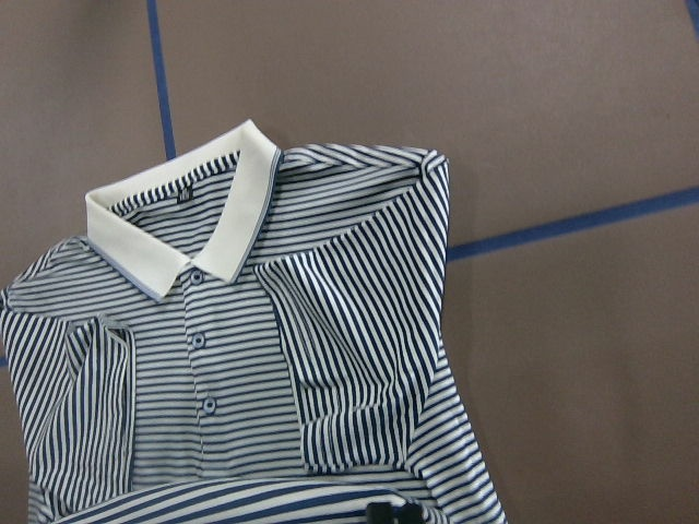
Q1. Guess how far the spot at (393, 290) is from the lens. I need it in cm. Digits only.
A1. 34.4

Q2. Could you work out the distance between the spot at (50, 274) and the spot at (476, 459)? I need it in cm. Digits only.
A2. 39.3

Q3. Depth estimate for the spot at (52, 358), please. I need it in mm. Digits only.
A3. 444

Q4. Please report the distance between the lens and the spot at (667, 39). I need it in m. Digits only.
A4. 0.323

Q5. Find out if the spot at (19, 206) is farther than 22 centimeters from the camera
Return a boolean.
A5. True

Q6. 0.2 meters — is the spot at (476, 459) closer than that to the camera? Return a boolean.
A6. False

